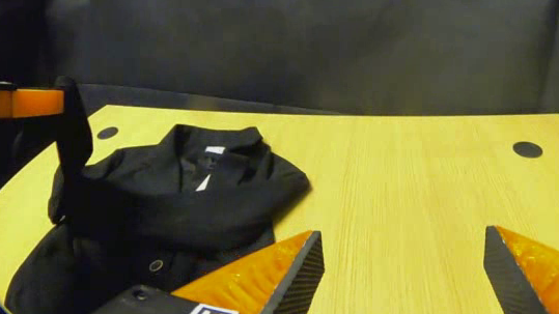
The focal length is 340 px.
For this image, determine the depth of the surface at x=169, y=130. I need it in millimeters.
666
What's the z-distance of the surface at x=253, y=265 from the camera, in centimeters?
12.6
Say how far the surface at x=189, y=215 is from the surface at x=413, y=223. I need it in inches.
10.1
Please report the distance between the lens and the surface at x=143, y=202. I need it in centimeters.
40.6
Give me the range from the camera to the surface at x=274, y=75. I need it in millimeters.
783
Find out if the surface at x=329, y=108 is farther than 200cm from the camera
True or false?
false
